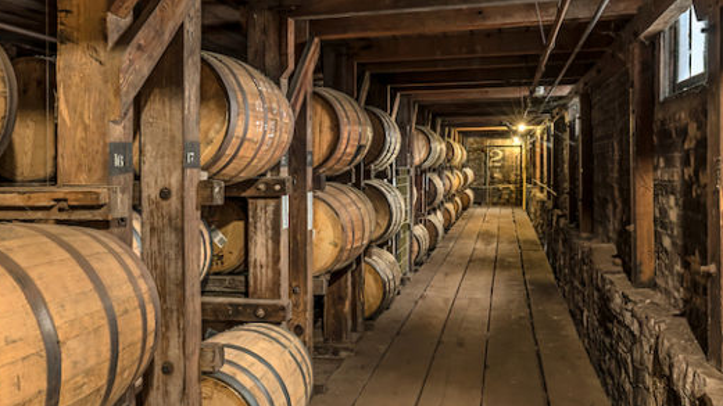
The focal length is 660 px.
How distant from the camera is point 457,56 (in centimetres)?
694

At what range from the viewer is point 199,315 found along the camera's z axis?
2972mm

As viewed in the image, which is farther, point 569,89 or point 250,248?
point 569,89

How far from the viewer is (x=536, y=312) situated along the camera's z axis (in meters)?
7.75

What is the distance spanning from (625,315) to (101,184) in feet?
12.3

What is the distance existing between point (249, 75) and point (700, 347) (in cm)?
277

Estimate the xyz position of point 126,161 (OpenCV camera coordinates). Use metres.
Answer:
(-0.89, -0.16, 2.45)

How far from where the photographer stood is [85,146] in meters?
2.40

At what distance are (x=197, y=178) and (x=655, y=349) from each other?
108 inches

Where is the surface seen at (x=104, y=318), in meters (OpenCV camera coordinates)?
(-0.71, 0.32, 1.77)

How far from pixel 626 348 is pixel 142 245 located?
11.0 feet

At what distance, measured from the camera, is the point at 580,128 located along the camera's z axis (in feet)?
28.1

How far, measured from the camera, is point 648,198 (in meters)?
5.20

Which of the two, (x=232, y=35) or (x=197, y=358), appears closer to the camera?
(x=197, y=358)

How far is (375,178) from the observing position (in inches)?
315

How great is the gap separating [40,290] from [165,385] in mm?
1384

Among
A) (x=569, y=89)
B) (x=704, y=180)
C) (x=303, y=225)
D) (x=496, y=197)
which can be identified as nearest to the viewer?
(x=704, y=180)

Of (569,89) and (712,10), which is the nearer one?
(712,10)

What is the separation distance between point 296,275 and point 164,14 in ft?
8.16

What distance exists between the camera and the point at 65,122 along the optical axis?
2.42 meters

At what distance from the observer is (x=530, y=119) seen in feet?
52.6

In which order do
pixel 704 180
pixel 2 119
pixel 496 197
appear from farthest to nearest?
pixel 496 197 > pixel 704 180 > pixel 2 119

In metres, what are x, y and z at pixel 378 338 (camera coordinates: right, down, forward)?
(0.16, 1.34, 6.46)
